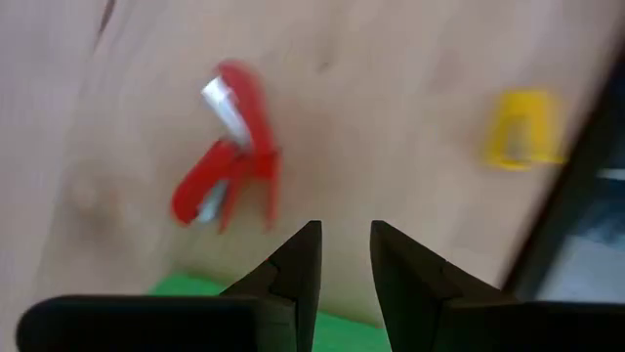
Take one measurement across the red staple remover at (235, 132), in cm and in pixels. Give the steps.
Actual size: about 7.7 cm
Opposite edges: (219, 229), (247, 69)
Size in pixels = sqrt((247 - 219)^2 + (229 - 69)^2) = 162 px
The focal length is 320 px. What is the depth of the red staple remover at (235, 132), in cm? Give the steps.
Distance from the camera = focal length * actual size / size in pixels = 320 * 7.7 / 162 = 15.2 cm
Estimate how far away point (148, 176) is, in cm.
14.3
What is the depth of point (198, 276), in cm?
15.8
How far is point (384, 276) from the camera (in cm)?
8.9
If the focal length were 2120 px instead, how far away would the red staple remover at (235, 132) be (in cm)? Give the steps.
Distance from the camera = focal length * actual size / size in pixels = 2120 * 7.7 / 162 = 100.8 cm
